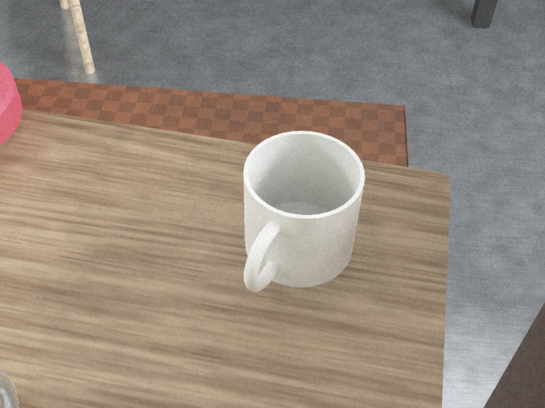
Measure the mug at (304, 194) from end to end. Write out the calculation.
Real size ≈ 11.6 cm
Edges: (304, 131), (304, 286)
Size in pixels = 286 − 131 = 155 px
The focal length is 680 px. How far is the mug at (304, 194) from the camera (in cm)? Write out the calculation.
Distance from the camera = focal length × real size ÷ size in pixels = 680 × 11.6 ÷ 155 = 50.9 cm
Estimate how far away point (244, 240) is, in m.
0.540
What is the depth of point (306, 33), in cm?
225.0
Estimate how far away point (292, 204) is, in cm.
56.0
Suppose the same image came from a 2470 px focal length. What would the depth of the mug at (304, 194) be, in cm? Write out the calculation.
Distance from the camera = focal length × real size ÷ size in pixels = 2470 × 11.6 ÷ 155 = 184.9 cm
